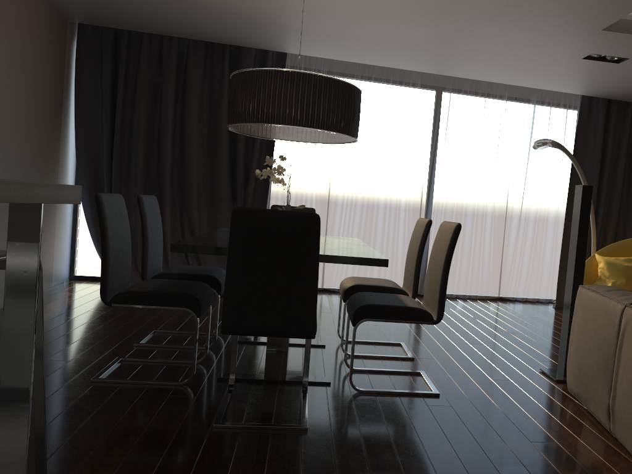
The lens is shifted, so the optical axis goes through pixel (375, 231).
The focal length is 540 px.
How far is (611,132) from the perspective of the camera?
6.46 metres

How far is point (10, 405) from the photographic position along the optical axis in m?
1.20

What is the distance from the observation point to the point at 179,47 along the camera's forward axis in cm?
556

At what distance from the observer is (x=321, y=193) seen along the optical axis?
20.1ft

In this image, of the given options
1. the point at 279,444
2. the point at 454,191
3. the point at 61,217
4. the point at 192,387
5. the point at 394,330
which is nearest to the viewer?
the point at 279,444

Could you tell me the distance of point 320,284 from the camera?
6185 mm

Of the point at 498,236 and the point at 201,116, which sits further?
the point at 498,236

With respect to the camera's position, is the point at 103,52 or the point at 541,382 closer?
the point at 541,382

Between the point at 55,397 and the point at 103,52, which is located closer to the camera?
the point at 55,397

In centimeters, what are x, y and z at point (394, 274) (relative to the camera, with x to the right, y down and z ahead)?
(22, 50, 638)

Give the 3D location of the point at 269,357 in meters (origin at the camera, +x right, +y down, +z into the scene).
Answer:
(-0.59, 0.69, 2.99)

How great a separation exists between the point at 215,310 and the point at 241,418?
2.41 meters

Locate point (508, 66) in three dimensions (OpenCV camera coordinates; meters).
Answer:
(1.31, -1.62, 5.34)

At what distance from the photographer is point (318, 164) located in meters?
6.12

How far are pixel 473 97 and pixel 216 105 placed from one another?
2.94 meters

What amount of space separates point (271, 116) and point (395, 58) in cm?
277

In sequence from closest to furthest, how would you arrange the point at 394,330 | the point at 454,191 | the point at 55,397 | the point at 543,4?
the point at 55,397
the point at 543,4
the point at 394,330
the point at 454,191

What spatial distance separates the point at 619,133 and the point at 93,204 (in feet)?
19.6

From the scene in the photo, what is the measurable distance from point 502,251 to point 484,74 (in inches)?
84.8

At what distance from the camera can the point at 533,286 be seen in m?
6.78

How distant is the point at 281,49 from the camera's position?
17.7 ft

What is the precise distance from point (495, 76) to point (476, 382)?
3.59m

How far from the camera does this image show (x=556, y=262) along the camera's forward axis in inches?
270
